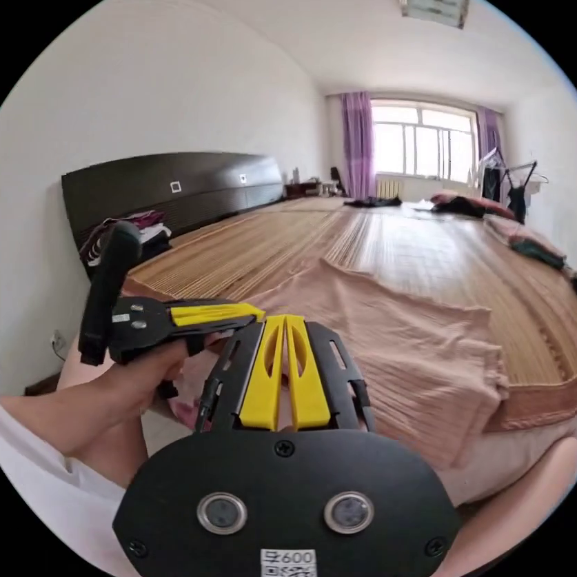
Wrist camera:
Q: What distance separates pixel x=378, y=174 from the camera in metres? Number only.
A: 3.179
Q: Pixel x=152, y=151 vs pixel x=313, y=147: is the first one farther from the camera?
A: No.
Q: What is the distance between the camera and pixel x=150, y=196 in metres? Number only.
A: 0.943
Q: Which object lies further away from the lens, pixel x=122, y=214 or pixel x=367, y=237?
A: pixel x=122, y=214
